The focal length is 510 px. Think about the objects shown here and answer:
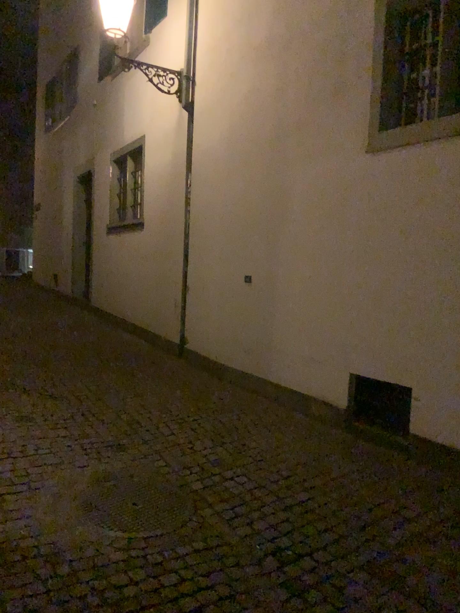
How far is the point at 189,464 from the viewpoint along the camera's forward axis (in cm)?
373

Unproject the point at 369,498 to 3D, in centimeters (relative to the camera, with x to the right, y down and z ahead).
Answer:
(89, 126, 323)

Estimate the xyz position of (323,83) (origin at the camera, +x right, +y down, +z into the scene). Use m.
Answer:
(0.85, -1.95, 4.60)

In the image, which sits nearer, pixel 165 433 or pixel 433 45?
pixel 433 45

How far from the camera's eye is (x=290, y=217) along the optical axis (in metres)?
4.97

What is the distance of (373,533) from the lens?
112 inches

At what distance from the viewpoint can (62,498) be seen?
3115 mm

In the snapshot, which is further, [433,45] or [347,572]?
[433,45]

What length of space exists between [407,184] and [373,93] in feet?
3.02

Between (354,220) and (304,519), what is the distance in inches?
96.4

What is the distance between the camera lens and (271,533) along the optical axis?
288 centimetres

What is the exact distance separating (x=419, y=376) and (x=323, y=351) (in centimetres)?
100

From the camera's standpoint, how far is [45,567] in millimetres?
2463

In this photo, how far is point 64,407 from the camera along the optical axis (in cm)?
470

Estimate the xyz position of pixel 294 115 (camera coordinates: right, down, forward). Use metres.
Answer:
(0.63, -1.77, 4.88)

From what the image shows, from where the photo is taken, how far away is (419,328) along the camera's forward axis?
3795 mm

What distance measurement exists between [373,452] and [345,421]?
577mm

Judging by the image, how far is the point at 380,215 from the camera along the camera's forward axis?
4102mm

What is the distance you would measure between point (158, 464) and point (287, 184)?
9.41ft

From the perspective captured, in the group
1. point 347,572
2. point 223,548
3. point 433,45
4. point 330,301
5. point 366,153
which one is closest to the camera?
point 347,572

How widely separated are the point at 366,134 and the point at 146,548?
349cm

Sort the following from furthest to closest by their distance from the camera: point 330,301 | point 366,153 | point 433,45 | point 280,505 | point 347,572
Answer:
point 330,301, point 366,153, point 433,45, point 280,505, point 347,572

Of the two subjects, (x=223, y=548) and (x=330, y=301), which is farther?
(x=330, y=301)
